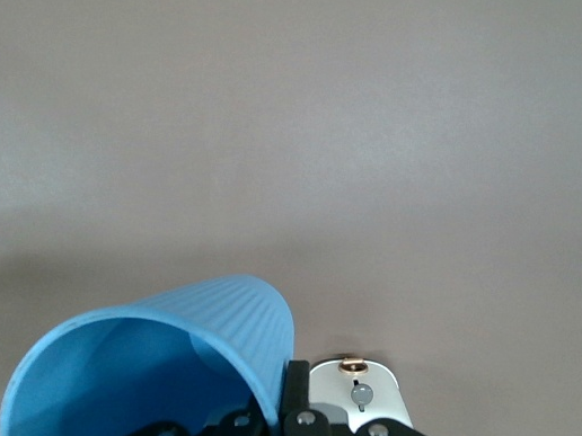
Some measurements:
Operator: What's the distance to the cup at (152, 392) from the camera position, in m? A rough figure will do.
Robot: ~0.19 m.
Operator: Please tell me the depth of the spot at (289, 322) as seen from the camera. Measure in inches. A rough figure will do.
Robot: ~8 in.
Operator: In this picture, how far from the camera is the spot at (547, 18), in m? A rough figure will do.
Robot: ~0.56 m.
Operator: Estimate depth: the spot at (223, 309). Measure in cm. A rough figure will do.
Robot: ~15 cm.
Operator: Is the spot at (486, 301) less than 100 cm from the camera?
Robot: Yes.
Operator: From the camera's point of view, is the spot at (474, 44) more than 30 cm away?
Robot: Yes.
